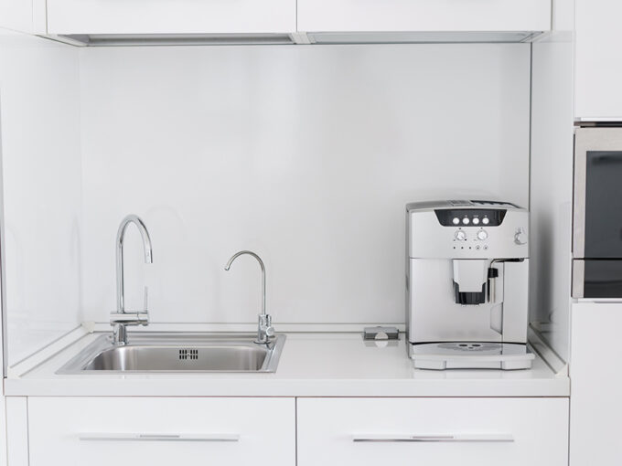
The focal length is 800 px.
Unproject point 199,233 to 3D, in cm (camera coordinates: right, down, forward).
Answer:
(-34, 0, 248)

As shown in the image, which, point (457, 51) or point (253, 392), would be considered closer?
point (253, 392)

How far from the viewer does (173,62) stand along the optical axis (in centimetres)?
244

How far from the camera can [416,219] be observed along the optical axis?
2097 mm

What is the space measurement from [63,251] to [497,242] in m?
1.23

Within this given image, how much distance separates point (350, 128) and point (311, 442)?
0.96 metres

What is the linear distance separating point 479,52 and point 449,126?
237 mm

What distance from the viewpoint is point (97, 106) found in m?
2.46

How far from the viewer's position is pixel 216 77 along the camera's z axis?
7.98 ft

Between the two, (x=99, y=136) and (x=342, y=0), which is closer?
(x=342, y=0)

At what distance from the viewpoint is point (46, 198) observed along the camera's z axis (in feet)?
7.17

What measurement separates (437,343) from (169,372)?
71cm

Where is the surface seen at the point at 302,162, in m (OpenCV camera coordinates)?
(-0.03, -0.22, 2.45)

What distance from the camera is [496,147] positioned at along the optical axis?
2.41 m

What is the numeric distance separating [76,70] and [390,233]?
1078mm

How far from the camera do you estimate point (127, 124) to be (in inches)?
96.7

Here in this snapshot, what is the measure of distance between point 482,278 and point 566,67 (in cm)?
57

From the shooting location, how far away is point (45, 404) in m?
1.97

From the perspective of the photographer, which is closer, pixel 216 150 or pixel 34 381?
pixel 34 381

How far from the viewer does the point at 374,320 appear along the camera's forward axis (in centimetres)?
249

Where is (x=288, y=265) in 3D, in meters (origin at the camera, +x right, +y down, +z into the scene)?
(-0.07, 0.10, 2.48)
